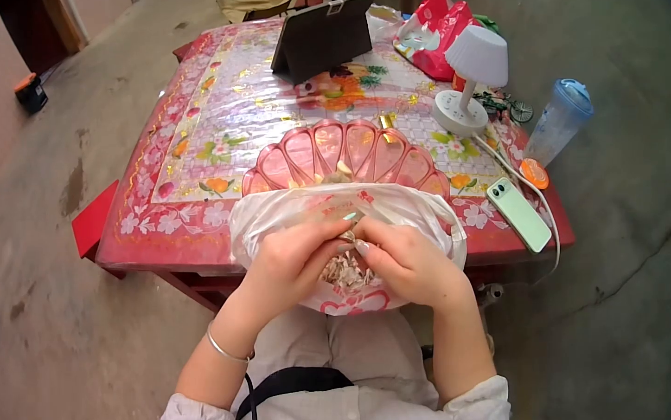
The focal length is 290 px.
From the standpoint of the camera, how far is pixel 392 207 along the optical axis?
36.6 cm

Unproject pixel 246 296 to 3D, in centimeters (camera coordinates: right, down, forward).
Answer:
(-8.1, 7.9, 24.6)

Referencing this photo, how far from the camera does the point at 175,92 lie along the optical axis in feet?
2.131

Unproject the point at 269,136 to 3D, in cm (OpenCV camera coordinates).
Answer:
(-13.0, -14.7, 54.8)

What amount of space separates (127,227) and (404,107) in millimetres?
631

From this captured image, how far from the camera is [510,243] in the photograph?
0.440 metres

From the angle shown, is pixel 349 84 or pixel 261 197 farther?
pixel 349 84

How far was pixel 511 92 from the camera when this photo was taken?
2.030ft

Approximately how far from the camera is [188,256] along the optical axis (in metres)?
0.418

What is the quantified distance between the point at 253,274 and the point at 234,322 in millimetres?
55

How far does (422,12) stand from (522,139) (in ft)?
1.575

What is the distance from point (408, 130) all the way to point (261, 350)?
0.512m

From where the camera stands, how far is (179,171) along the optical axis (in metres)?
0.501

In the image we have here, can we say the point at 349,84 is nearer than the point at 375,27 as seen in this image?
Yes

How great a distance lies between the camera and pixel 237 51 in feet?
2.488

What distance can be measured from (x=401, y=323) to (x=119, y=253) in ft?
1.736

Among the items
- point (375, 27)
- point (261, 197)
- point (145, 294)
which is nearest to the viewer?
point (261, 197)

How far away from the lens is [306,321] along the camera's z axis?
1.603ft

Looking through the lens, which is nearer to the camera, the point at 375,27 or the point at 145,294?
the point at 375,27

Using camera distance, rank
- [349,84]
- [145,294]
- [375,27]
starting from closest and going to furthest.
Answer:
[349,84] < [375,27] < [145,294]

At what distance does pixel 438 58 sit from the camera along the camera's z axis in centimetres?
63.7

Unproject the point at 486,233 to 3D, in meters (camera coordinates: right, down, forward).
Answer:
(0.266, 0.036, 0.449)

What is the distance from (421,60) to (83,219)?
4.086ft
